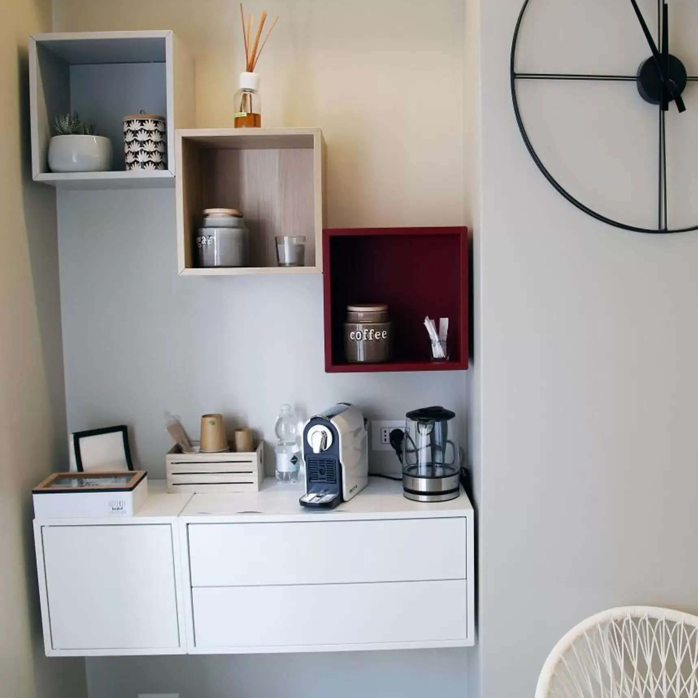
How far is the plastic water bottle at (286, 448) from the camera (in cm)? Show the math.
Opposite edges: (288, 404), (287, 482)
Real size ~ 21.5 cm
Apparent size = sqrt((288 - 287)**2 + (482 - 404)**2) = 78 px
Focal length ~ 790 px
Depth = focal length * real size / apparent size = 790 * 21.5 / 78 = 217.8 cm
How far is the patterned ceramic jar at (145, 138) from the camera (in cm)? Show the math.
Opposite edges: (144, 113), (144, 171)
Real size ~ 14.3 cm
Apparent size = 171 - 113 = 58 px
Depth = focal length * real size / apparent size = 790 * 14.3 / 58 = 194.8 cm
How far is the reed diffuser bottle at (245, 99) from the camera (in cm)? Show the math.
Opposite edges: (245, 71), (247, 128)
Real size ~ 14.5 cm
Apparent size = sqrt((247 - 245)**2 + (128 - 71)**2) = 57 px
Depth = focal length * real size / apparent size = 790 * 14.5 / 57 = 201.0 cm
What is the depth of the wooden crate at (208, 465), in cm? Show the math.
Opposite edges: (165, 468), (263, 466)
Real size ~ 26.0 cm
Apparent size = sqrt((263 - 165)**2 + (468 - 466)**2) = 98 px
Depth = focal length * real size / apparent size = 790 * 26.0 / 98 = 209.6 cm
